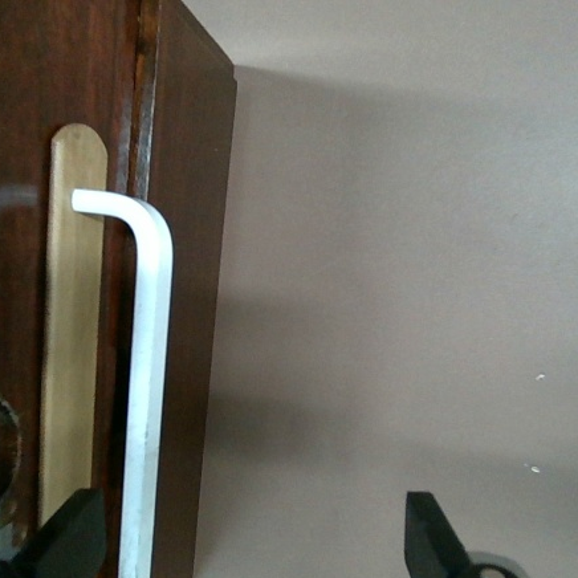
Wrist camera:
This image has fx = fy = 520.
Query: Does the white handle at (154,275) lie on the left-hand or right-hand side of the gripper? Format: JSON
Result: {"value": "left"}
